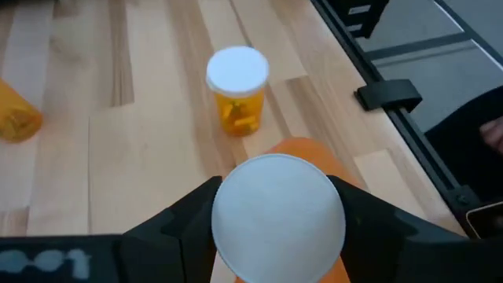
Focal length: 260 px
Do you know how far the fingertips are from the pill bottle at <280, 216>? About 23 millimeters straight-line.
